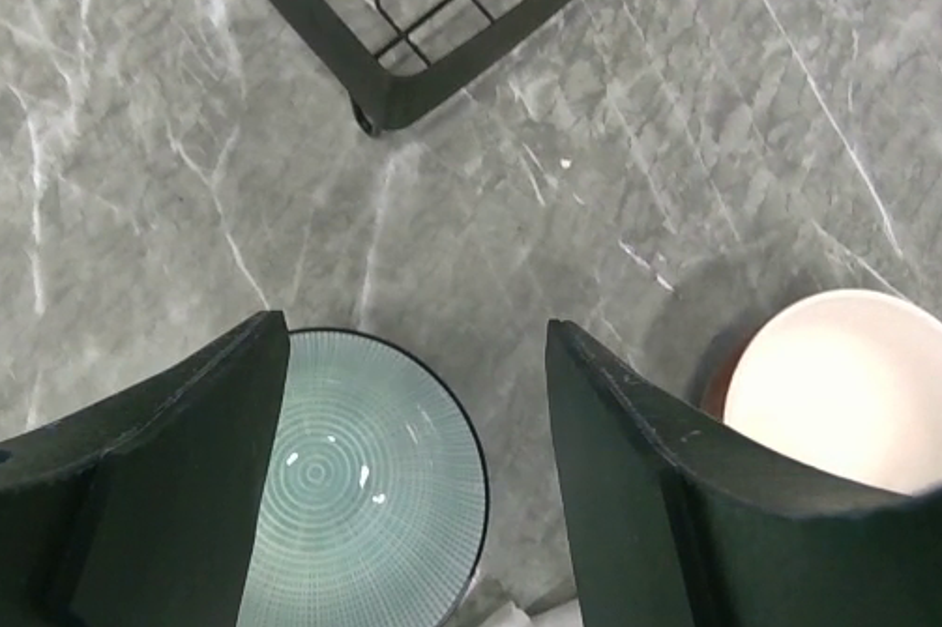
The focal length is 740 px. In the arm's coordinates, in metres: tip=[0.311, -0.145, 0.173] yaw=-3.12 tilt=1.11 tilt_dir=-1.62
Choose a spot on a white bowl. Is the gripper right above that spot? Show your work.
White bowl: pixel (856, 386)
Going straight down, the gripper lands at: (384, 365)
Error right in the picture ≈ 0.210 m
Error up in the picture ≈ -0.002 m
Picture right, in the arm's axes = (cos(yaw), sin(yaw)) = (cos(-3.12), sin(-3.12)) = (-1.000, -0.022)
Picture up, in the arm's axes = (-sin(yaw), cos(yaw)) = (0.022, -1.000)
Move = error right × picture right + error up × picture up = 0.210 × (-1.000, -0.022) + (-0.002) × (0.022, -1.000) = (-0.210, -0.003) m
Target = tip + move = (0.311, -0.145) + (-0.210, -0.003) = (0.101, -0.148) m
Length of the move = √((-0.210)² + (-0.003)²) = 0.210 m
Lined up (within 0.02 m)? 0.210 ≥ 0.02, so no
